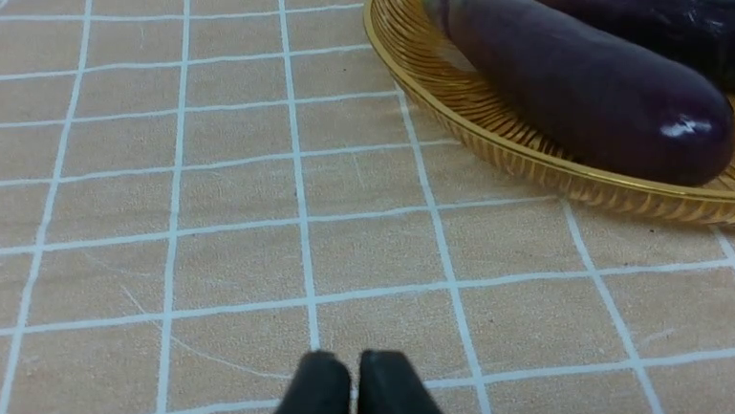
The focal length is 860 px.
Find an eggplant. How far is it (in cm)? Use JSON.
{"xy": [617, 101], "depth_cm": 28.6}
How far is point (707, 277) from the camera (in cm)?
27.8
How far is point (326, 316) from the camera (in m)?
0.274
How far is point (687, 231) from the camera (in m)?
0.294
